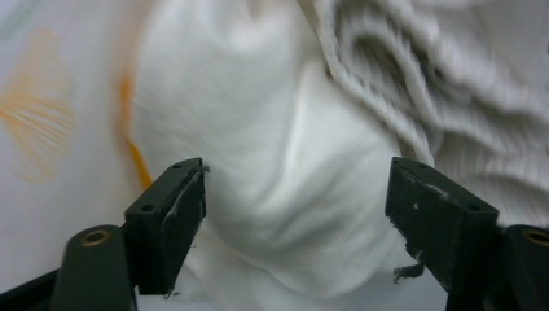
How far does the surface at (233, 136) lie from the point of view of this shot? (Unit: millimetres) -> 100
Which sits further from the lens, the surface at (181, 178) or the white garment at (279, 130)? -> white garment at (279, 130)
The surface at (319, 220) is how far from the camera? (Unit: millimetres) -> 106
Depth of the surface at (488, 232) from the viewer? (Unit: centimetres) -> 6.4
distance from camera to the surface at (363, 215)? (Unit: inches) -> 4.4
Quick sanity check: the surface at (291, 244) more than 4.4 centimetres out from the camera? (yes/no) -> yes
